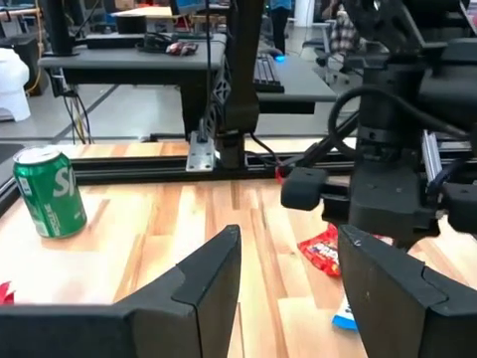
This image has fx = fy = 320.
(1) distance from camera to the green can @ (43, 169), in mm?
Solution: 401 mm.
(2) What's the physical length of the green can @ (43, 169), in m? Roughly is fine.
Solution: Roughly 0.13 m at its longest.
